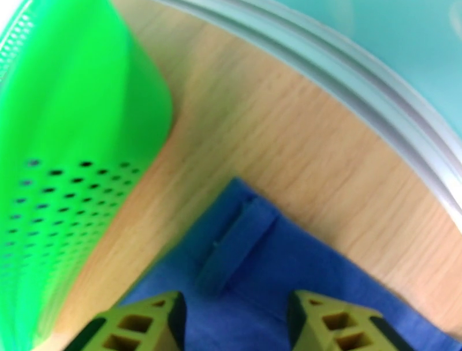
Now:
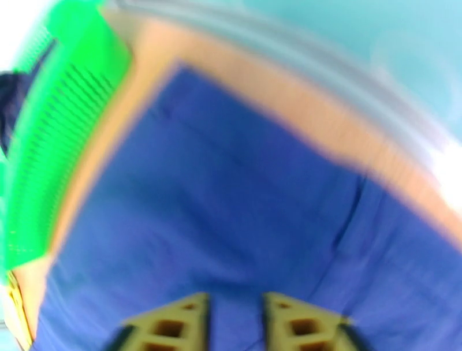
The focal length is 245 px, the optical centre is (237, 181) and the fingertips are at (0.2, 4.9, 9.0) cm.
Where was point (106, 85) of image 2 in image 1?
[124, 172]
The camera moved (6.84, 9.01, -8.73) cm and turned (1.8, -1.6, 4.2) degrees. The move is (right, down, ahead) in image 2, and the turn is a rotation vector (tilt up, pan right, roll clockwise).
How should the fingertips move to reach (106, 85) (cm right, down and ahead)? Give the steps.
Same point in image 1: (124, 172)
Lens distortion: too large to triangulate
Estimated depth ≈ 18.3 cm
Right of the camera ≈ -11.9 cm
Down from the camera ≈ -8.7 cm
From the fingertips = (right, down, depth) - fingertips = (-11.9, -8.7, 18.3) - (0.2, 4.9, 9.0) = (-12.1, -13.6, 9.3) cm
Is that point where the fingertips would close? no
